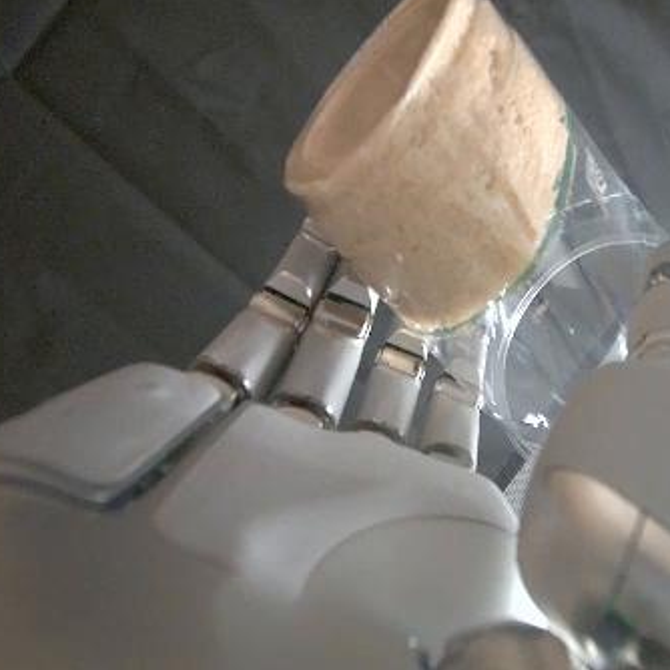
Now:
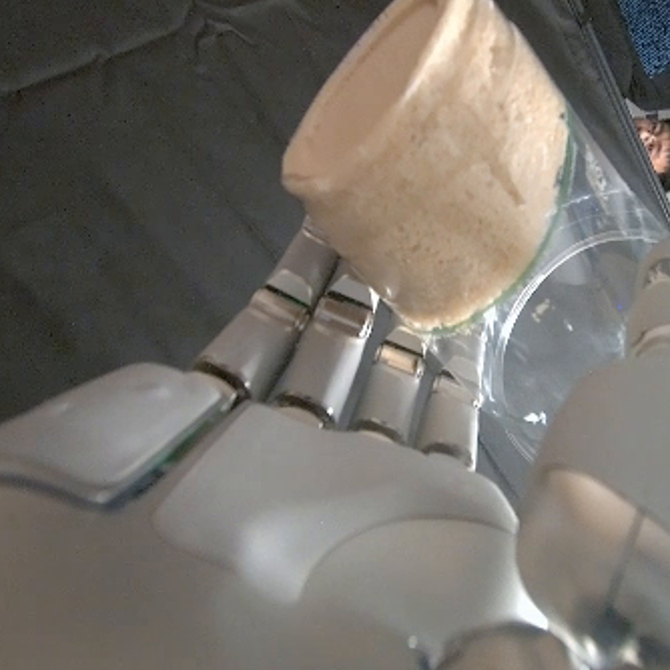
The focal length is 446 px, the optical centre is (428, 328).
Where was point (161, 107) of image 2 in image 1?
out of view
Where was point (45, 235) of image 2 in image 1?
[215, 70]
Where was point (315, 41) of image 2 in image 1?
out of view
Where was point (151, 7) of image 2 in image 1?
out of view
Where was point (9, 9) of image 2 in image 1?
out of view
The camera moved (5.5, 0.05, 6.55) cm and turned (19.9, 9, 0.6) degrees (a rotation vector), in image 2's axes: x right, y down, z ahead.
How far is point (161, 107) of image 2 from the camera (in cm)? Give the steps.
In image 1: out of view, so can't triangulate
Depth ≈ 46.7 cm
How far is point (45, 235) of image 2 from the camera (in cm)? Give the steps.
In image 1: (215, 70)
Lens distortion: small, but non-square pixels can throw off triangulation
Depth ≈ 40.2 cm
